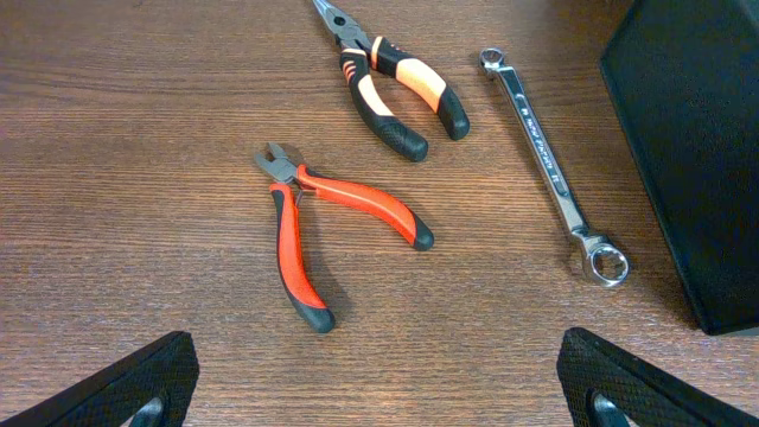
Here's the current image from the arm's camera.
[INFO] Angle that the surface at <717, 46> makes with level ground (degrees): 89°
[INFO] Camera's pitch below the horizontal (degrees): 63°
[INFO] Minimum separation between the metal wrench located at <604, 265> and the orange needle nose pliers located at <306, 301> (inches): 2.7 inches
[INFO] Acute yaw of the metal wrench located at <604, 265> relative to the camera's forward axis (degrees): 14°
